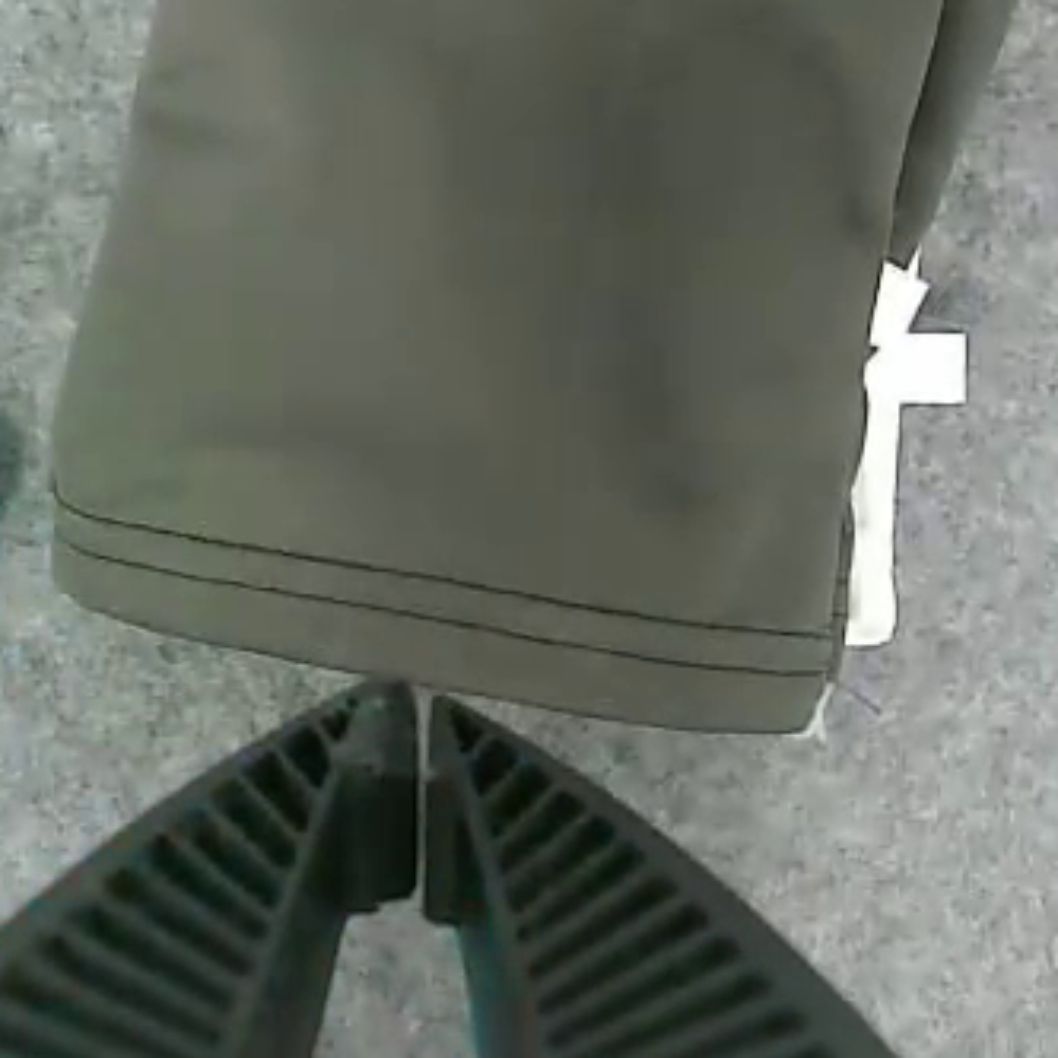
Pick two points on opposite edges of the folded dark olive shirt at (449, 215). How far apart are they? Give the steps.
True size ≈ 13.4 cm
Edges: (130, 154), (872, 297)
Size in pixels = √((872 - 130)² + (297 - 154)²) = 756 px
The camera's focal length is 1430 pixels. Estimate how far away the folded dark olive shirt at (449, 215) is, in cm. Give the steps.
Distance = focal length · true size / size in pixels = 1430 · 13.4 / 756 = 25.3 cm
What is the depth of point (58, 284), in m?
0.291
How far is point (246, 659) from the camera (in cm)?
29.2
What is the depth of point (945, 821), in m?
0.301
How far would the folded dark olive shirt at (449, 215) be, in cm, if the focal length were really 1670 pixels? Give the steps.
Distance = focal length · true size / size in pixels = 1670 · 13.4 / 756 = 29.6 cm
